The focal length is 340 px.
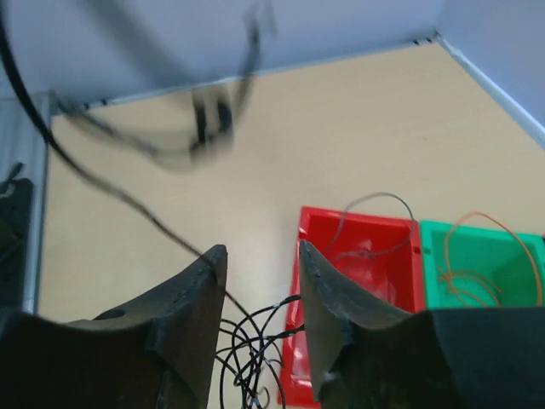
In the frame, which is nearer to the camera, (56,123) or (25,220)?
(25,220)

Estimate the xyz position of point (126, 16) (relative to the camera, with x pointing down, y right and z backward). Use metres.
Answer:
(-0.285, -0.221, -0.498)

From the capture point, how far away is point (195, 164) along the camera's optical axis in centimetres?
47.6

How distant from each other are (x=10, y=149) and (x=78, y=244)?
0.693 feet

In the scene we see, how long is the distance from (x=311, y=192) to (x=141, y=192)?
0.744ft

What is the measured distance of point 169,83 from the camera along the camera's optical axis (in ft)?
1.982

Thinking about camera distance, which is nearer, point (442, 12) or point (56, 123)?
point (56, 123)

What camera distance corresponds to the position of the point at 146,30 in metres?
0.521

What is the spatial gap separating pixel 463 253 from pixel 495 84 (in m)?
0.384

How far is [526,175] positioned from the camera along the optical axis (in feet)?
1.517

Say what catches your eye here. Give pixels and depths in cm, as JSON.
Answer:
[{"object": "green bin", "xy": [510, 280], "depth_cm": 34.9}]

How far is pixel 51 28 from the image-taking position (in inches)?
19.05

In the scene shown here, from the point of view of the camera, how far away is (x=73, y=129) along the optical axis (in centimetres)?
51.5

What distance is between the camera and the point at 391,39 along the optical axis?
0.666m

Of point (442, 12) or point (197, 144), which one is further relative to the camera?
point (442, 12)

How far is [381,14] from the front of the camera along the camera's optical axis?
615mm

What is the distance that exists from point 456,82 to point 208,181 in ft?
1.489

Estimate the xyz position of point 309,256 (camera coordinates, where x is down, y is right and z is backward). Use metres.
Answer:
(0.018, 0.013, -0.123)
